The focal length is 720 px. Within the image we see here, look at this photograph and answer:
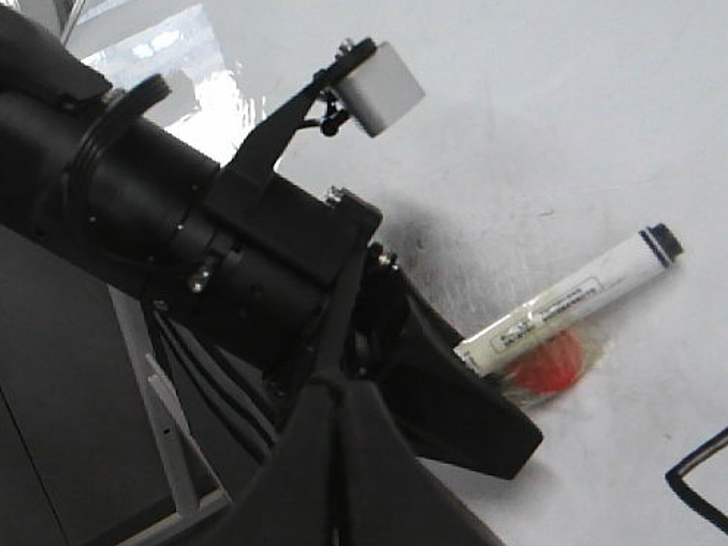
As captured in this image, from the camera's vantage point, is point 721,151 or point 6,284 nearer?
point 721,151

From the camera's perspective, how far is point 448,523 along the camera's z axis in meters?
0.077

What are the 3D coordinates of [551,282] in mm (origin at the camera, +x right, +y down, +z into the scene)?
(76, 4, 295)

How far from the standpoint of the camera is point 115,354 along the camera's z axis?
1.196 metres

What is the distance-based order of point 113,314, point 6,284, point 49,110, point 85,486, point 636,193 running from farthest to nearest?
point 85,486, point 113,314, point 6,284, point 636,193, point 49,110

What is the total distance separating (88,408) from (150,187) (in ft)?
3.543

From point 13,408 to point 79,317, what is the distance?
6.92 inches

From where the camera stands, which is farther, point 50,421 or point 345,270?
point 50,421

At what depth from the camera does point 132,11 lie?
2.236 feet

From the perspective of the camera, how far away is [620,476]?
0.259m

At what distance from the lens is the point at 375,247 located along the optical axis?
0.947 feet

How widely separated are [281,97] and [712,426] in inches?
12.70

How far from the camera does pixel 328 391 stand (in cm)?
10.8

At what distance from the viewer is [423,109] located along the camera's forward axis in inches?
14.56

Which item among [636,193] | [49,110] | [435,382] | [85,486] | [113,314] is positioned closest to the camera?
[49,110]

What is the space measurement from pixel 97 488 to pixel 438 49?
1.138m

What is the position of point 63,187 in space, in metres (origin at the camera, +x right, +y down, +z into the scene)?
(-0.097, -0.028, 0.230)

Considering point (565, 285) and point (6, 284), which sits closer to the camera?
point (565, 285)

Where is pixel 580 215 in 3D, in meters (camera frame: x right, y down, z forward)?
(0.087, -0.023, 0.293)

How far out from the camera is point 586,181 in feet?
0.966

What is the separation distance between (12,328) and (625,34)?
1.044m

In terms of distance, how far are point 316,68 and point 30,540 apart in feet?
3.665

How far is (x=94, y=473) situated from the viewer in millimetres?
1253
